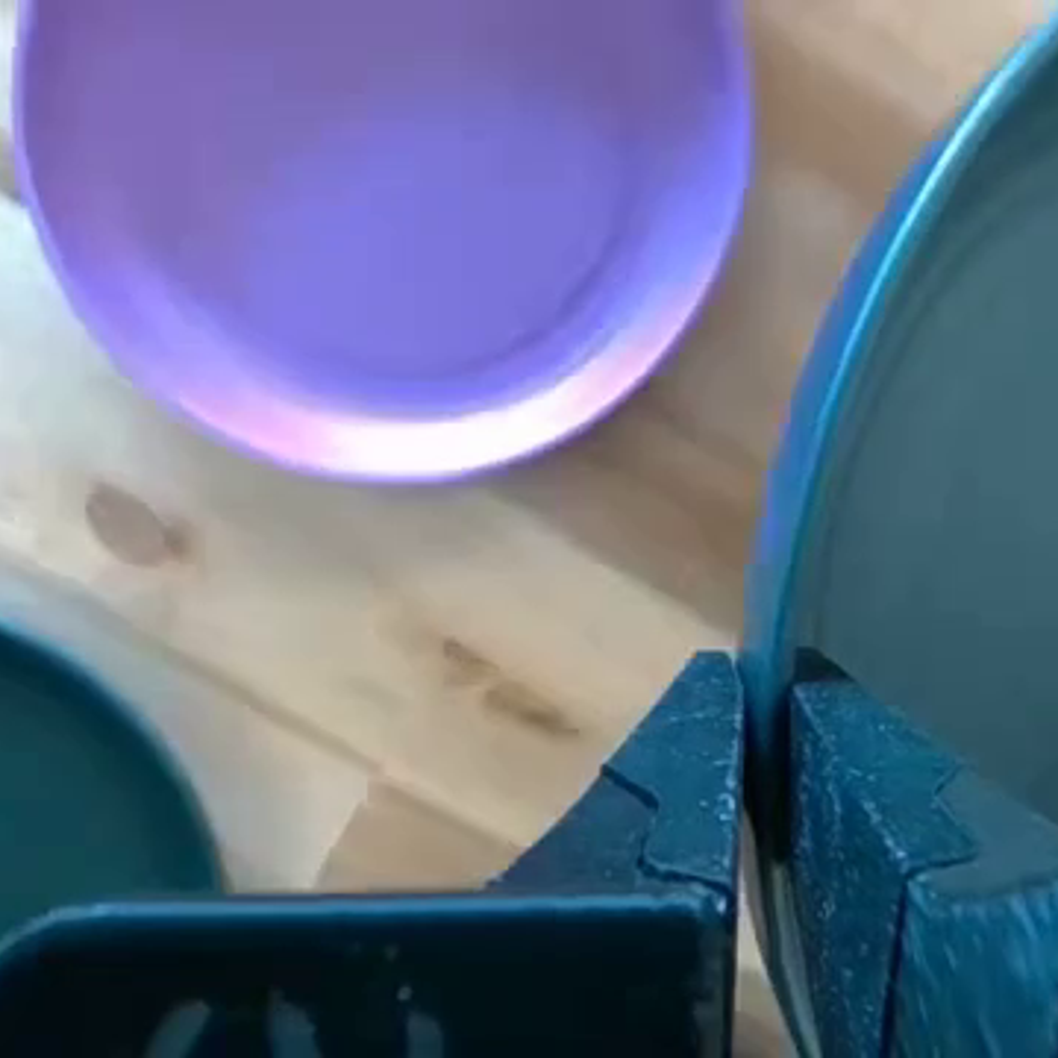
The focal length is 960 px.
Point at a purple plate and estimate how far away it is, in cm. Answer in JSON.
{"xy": [386, 204], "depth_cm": 28.2}
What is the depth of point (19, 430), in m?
0.280
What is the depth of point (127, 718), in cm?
25.9
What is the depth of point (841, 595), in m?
0.120
